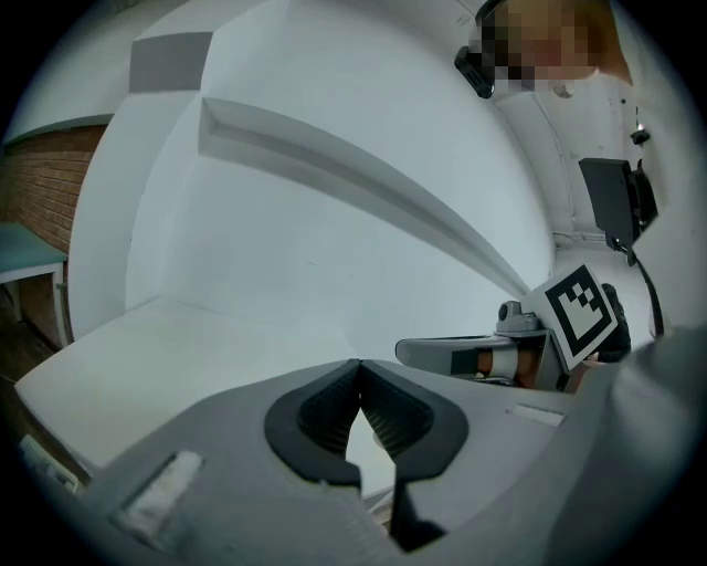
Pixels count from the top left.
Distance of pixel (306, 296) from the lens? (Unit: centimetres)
64.8 centimetres
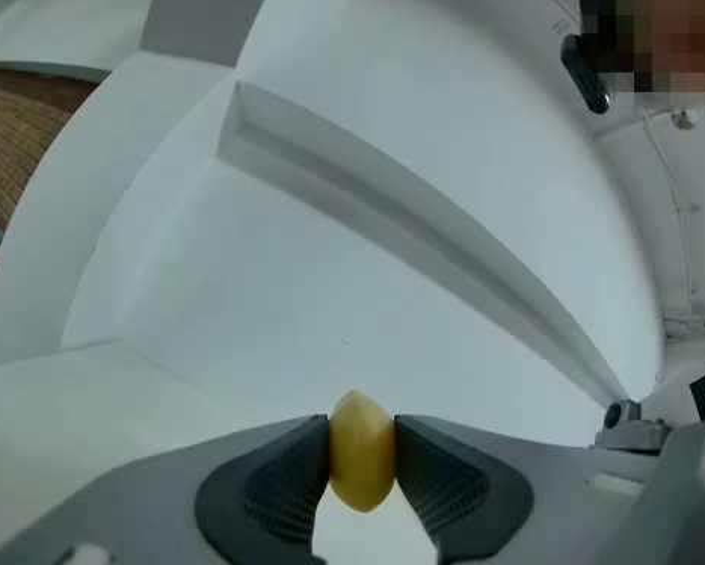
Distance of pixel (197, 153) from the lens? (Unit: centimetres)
47.2 centimetres
